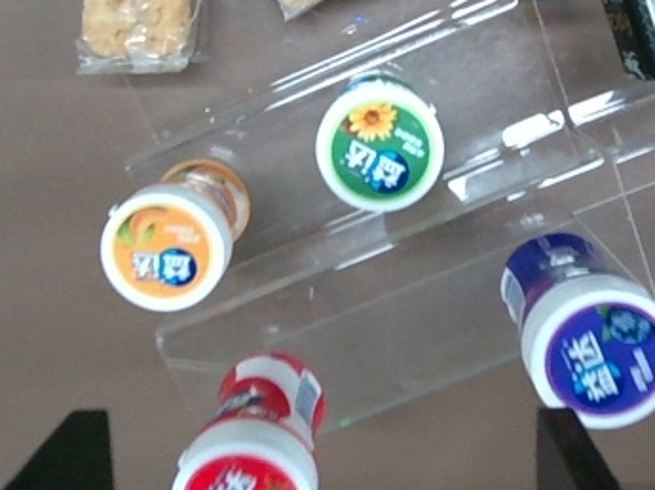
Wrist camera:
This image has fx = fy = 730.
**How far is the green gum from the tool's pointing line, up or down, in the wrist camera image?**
up by 0.042 metres

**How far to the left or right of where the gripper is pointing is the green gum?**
right by 0.010 metres

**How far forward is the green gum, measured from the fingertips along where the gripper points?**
0.163 metres

